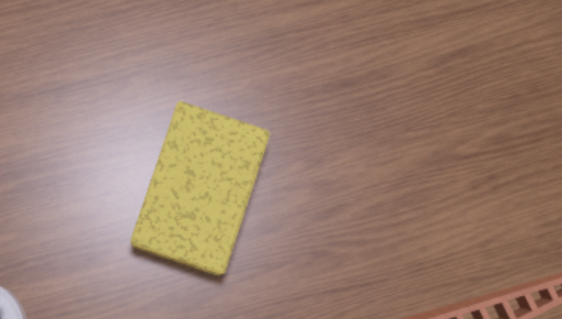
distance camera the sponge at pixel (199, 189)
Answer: about 30.2 inches
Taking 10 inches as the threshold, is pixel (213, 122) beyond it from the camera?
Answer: yes
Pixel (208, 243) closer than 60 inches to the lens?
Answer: yes
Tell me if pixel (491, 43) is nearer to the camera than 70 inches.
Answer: yes
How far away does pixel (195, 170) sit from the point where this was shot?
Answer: about 30.3 inches
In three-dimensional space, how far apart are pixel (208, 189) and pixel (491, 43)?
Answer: about 10.2 inches
